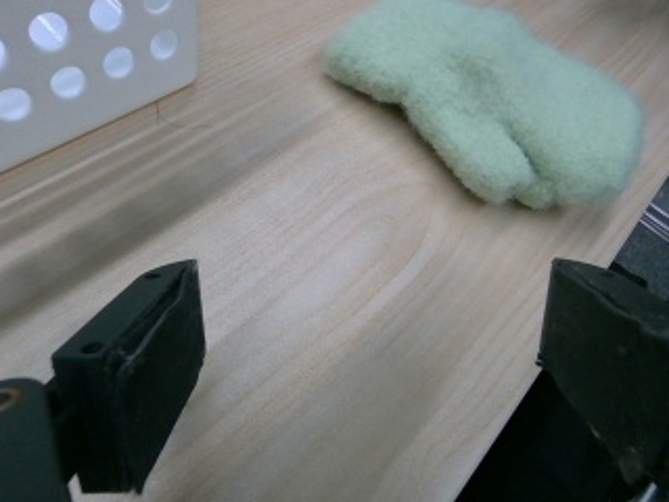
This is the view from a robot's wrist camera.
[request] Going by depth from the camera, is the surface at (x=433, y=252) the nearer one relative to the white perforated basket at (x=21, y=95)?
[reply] No
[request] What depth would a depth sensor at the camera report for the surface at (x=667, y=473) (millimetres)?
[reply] 65 millimetres
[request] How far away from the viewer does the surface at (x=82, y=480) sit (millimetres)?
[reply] 64 millimetres
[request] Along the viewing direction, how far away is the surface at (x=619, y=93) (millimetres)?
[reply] 165 millimetres
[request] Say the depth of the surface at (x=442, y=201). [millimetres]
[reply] 156 millimetres
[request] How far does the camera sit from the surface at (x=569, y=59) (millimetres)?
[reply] 174 millimetres
